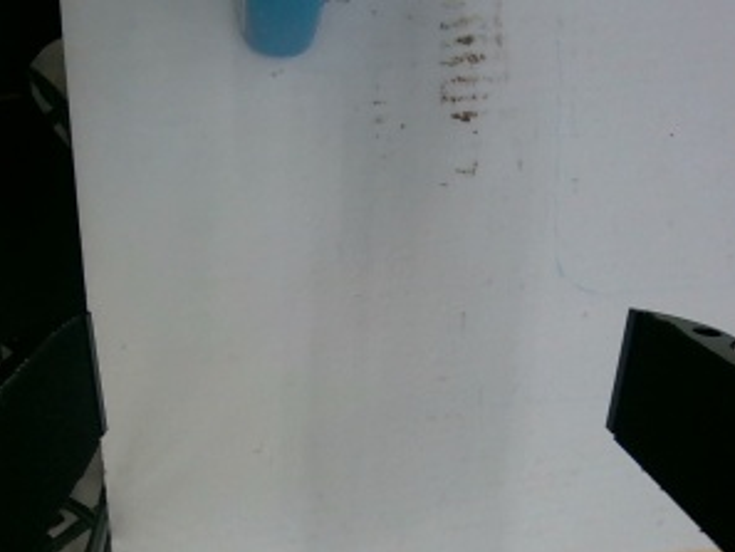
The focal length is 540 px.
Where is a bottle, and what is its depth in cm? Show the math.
Pixel: (278, 28)
Endpoints: (243, 28), (315, 28)
Size in the image = 315 - 243 = 72 px
Real size ≈ 3.9 cm
Distance from the camera = focal length × real size / size in the image = 540 × 3.9 / 72 = 29.2 cm
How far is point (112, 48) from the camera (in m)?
0.31
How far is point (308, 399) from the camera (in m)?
0.35
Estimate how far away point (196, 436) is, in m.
0.35
